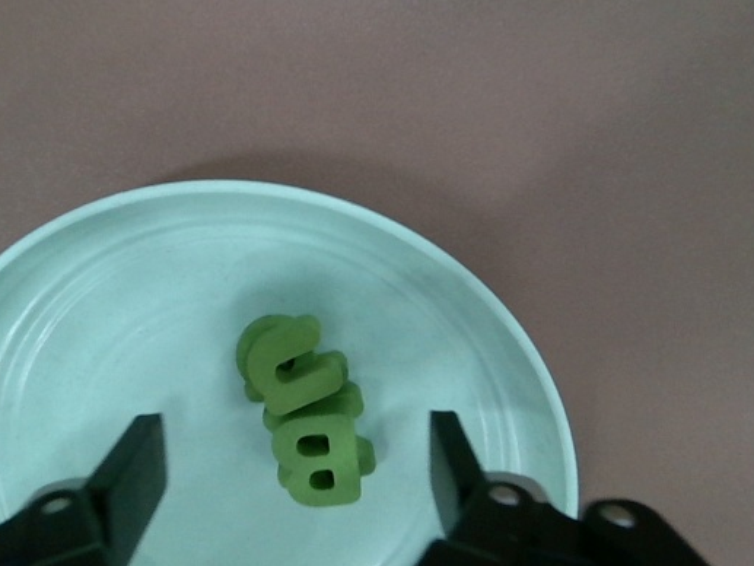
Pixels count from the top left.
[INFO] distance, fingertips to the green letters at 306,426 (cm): 0.3
